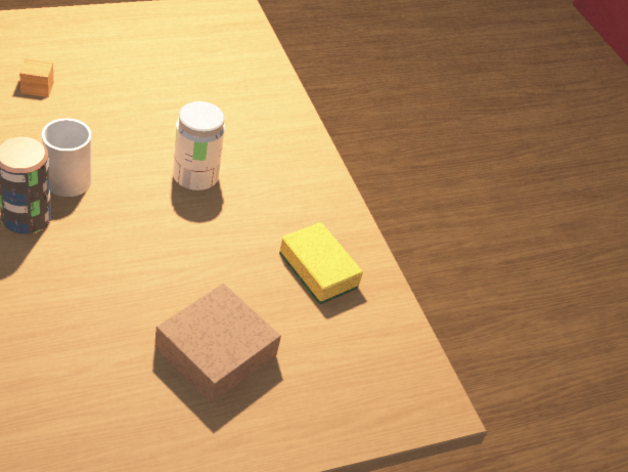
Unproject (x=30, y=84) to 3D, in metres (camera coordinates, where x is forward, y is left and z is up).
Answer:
(1.393, 0.434, 0.231)

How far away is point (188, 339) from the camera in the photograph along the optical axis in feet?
3.599

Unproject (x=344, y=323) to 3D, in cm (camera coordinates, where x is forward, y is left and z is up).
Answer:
(121.0, -3.9, -11.4)

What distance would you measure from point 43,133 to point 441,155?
1.605 m

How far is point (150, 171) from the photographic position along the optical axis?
1.339 meters

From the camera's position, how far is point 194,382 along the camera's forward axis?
1097mm

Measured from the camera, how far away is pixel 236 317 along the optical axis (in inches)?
44.52

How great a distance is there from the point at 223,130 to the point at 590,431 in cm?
125.0

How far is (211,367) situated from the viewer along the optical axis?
42.36 inches

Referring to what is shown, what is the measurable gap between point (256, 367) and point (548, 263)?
4.839 feet

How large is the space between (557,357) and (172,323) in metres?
1.355

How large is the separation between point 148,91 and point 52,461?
0.658 metres

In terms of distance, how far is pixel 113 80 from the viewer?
4.803 feet

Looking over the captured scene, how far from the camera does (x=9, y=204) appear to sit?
117.4cm

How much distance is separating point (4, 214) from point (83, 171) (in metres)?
0.124

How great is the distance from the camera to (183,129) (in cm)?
125.3

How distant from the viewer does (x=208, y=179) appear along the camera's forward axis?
4.308 feet

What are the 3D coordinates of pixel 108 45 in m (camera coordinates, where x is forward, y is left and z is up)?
(1.523, 0.342, 0.317)
